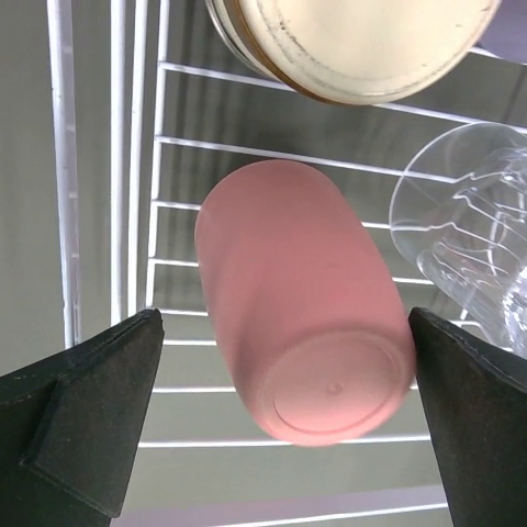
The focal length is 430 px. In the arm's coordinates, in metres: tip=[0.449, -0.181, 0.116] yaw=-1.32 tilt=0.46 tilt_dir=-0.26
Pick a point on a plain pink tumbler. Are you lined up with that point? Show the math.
Plain pink tumbler: at (313, 335)
Where the gripper would land: (284, 319)
Gap right in the picture ≈ 0.001 m
Gap up in the picture ≈ 0.015 m (as if seen from straight overhead; perspective puts the point's pixel below the landing spot)
Picture right, in the arm's axes = (cos(yaw), sin(yaw)) = (cos(-1.32), sin(-1.32)) = (0.248, -0.969)
Picture up, in the arm's axes = (-sin(yaw), cos(yaw)) = (0.969, 0.248)
Move = gap right × picture right + gap up × picture up = 0.001 × (0.248, -0.969) + 0.015 × (0.969, 0.248) = (0.015, 0.003) m
Target = tip + move = (0.449, -0.181) + (0.015, 0.003) = (0.464, -0.178) m
Length of the move = √(0.015² + 0.003²) = 0.015 m
Lined up (within 0.02 m)? 0.015 < 0.02, so yes
